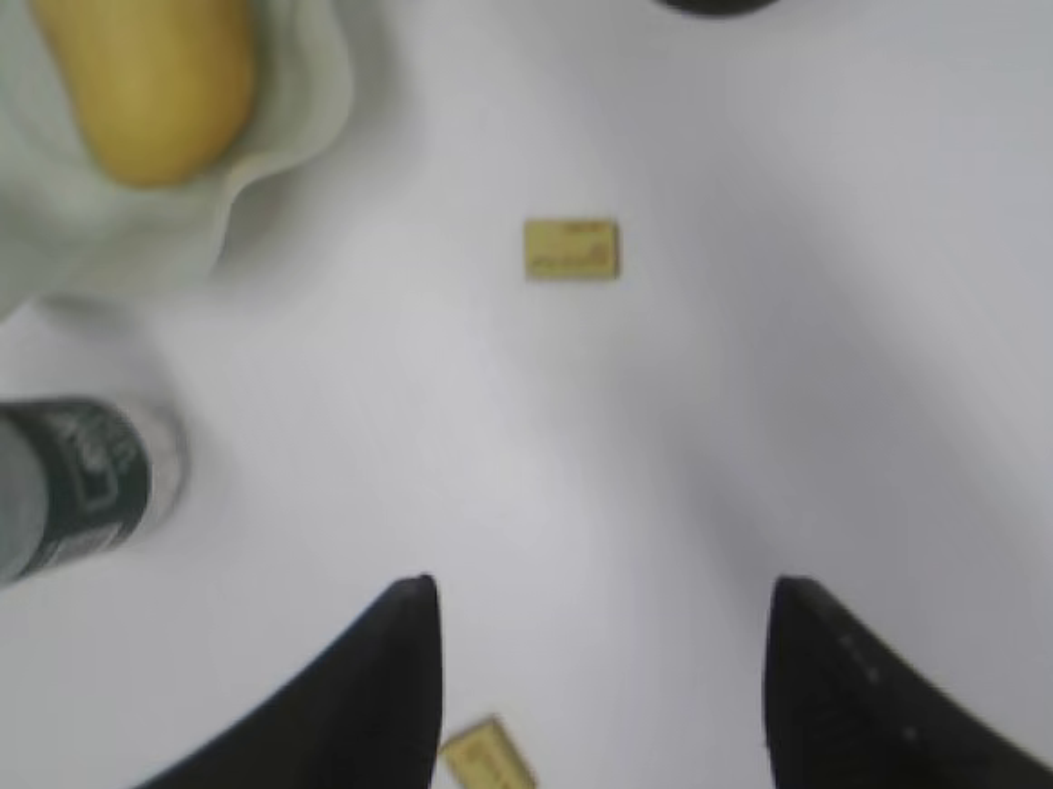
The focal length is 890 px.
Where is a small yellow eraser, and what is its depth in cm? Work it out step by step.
Location: (497, 780)
Edge pixels: (463, 788), (519, 754)
Apparent size = sqrt((519 - 463)**2 + (788 - 754)**2) = 66 px
Real size ~ 2.3 cm
Depth = focal length * real size / apparent size = 890 * 2.3 / 66 = 31.0 cm
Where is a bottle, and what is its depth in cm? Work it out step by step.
Location: (95, 470)
Edge pixels: (94, 399), (94, 552)
Apparent size = 552 - 399 = 153 px
Real size ~ 5.1 cm
Depth = focal length * real size / apparent size = 890 * 5.1 / 153 = 29.7 cm
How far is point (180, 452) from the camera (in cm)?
32.9
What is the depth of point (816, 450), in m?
0.32
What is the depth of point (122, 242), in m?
0.31
